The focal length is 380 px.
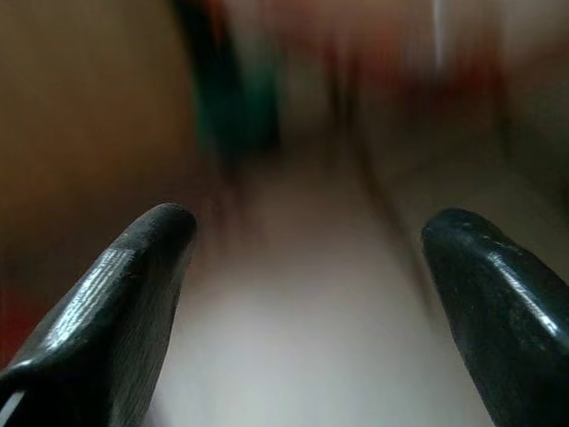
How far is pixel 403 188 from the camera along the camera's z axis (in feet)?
2.982

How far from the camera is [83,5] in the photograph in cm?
82.3

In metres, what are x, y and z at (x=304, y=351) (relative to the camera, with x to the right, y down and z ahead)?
(0.044, 0.299, 0.807)

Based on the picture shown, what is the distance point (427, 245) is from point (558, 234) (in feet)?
2.892

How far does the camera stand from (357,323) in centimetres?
81.3

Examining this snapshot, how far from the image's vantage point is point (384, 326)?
0.805 meters

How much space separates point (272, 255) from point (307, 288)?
0.360ft

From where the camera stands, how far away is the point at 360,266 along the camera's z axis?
843 millimetres

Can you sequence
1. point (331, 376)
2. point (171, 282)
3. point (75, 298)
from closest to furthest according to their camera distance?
point (75, 298)
point (171, 282)
point (331, 376)

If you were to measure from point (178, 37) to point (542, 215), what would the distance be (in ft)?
3.110

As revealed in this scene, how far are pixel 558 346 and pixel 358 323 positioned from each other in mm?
795

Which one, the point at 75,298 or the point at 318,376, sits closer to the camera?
the point at 75,298

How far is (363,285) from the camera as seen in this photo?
2.727 feet

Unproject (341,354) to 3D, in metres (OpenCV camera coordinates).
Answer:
(0.123, 0.303, 0.801)

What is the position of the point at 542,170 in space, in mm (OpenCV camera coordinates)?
(616, -104, 885)

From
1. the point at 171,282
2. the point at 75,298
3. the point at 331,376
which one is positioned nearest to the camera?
the point at 75,298

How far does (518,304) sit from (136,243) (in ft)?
0.232

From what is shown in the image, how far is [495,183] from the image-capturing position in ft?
2.890

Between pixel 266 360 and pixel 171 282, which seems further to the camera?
pixel 266 360

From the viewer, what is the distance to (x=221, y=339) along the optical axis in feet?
2.696

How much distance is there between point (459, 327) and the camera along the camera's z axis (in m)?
0.082

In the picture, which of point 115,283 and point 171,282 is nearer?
point 115,283

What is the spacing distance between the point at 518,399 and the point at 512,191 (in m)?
0.942
